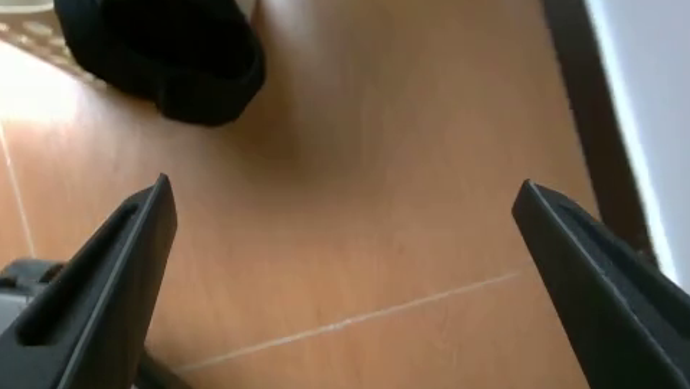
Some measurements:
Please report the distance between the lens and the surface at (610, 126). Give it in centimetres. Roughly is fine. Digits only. 63
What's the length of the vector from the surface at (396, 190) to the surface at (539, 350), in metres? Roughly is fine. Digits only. 0.28
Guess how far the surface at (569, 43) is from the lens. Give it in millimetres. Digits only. 670
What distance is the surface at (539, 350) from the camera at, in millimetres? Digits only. 616
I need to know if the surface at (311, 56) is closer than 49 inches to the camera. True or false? True.
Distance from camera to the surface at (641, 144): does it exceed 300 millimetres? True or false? True.
